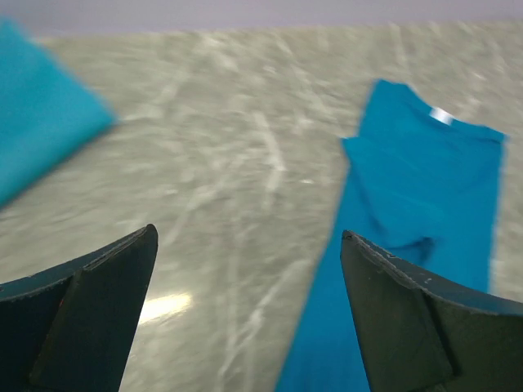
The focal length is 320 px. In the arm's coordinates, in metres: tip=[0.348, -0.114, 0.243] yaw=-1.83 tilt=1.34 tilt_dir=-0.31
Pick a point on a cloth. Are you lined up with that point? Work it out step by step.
Cloth: pixel (420, 196)
Going straight down, the gripper lands at: (219, 303)
Error right in the picture ~ 0.272 m
Error up in the picture ~ 0.152 m
Picture right, in the arm's axes = (cos(yaw), sin(yaw)) = (cos(-1.83), sin(-1.83)) = (-0.256, -0.967)
Picture up, in the arm's axes = (-sin(yaw), cos(yaw)) = (0.967, -0.256)
Move = error right * picture right + error up * picture up = 0.272 * (-0.256, -0.967) + 0.152 * (0.967, -0.256) = (0.077, -0.302) m
Target = tip + move = (0.348, -0.114) + (0.077, -0.302) = (0.425, -0.416) m
Length of the move = sqrt(0.077**2 + (-0.302)**2) = 0.312 m
Lined up (within 0.02 m)? 0.312 >= 0.02, so no
